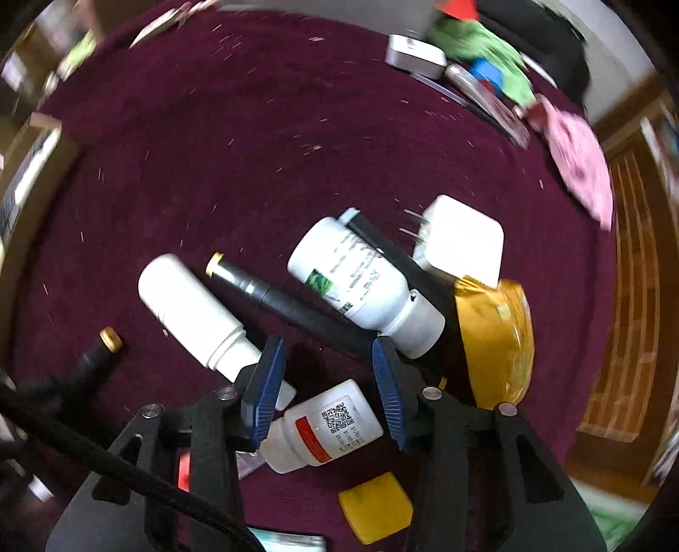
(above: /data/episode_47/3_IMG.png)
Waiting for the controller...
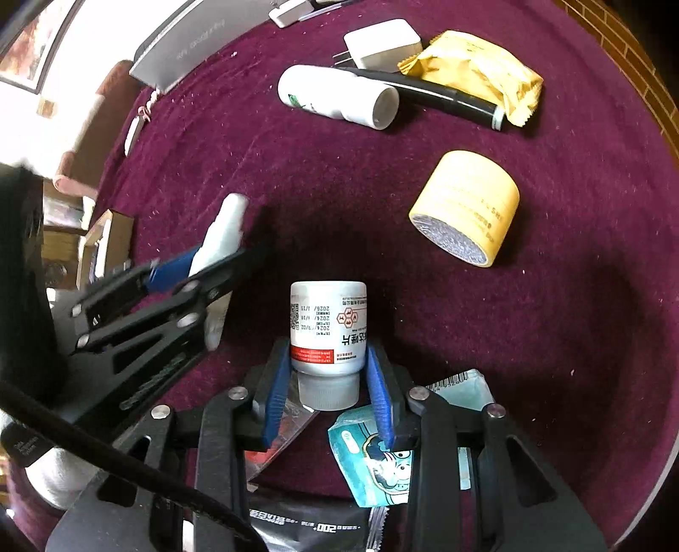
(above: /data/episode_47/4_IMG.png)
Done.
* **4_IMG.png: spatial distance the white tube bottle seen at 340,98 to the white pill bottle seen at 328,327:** 124 mm.
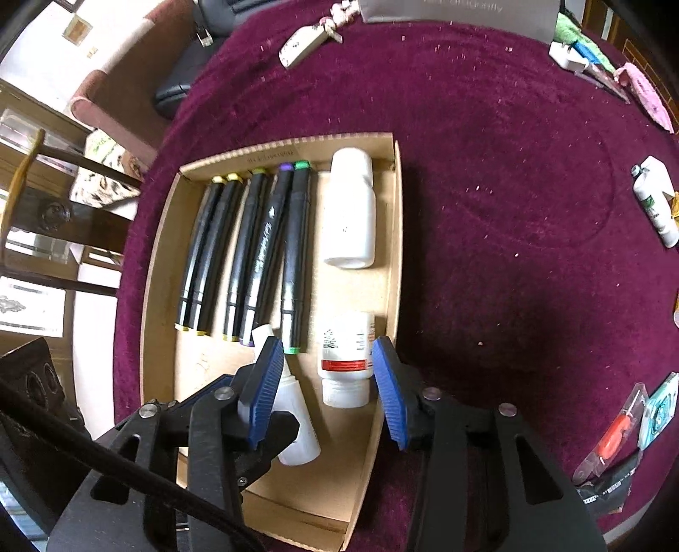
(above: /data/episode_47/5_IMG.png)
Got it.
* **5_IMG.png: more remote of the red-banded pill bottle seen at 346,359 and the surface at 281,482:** The surface at 281,482.
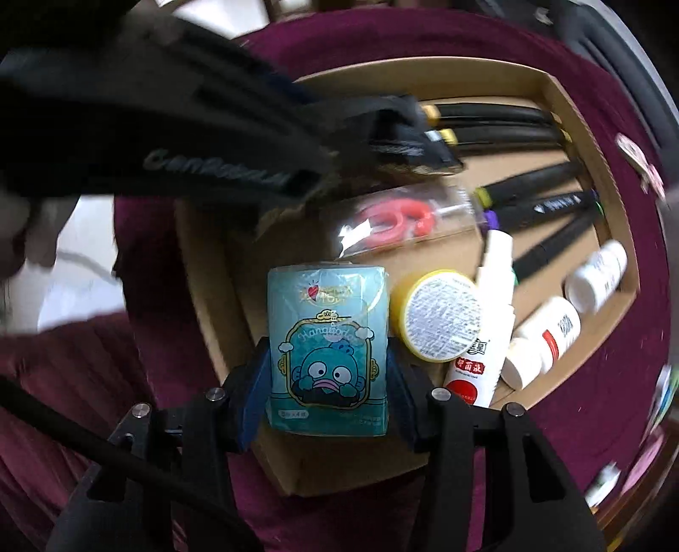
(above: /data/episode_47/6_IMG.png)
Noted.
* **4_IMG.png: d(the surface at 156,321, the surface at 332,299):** 77 mm.
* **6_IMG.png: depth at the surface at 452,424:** 64 mm.
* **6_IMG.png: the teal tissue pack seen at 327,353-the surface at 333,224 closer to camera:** The teal tissue pack seen at 327,353.
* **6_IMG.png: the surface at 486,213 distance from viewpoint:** 121 mm.
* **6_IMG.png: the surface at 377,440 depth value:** 129 mm.
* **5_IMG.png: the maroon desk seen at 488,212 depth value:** 165 mm.
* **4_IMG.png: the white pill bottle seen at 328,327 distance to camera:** 104 mm.
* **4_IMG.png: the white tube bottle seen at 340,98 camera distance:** 123 mm.
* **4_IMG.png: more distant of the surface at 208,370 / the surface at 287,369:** The surface at 208,370.
